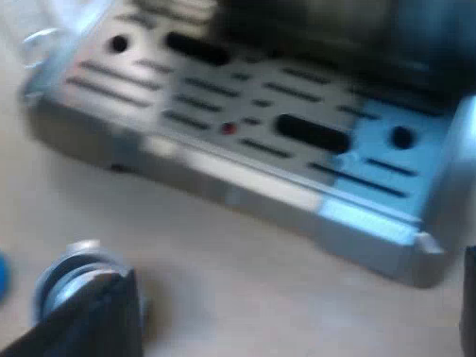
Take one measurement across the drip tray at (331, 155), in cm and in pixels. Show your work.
Real span ≈ 29.2 cm
Edge pixels: (58, 52), (432, 194)
Span in pixels = √((432 - 58)² + (194 - 52)²) = 400 px
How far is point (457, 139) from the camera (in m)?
0.37
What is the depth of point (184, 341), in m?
0.38
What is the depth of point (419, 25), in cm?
37.2
